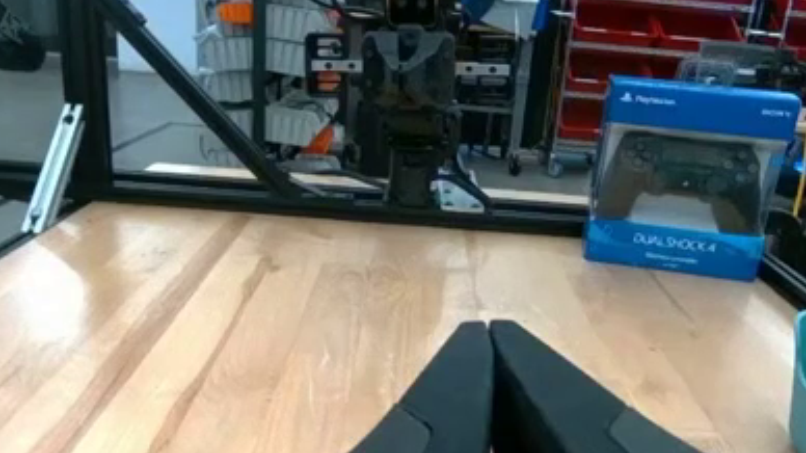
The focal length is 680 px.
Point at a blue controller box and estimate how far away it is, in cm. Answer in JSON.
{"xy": [694, 138], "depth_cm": 63.1}
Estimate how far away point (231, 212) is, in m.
0.741
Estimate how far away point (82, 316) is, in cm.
49.0
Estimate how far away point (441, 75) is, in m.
0.571
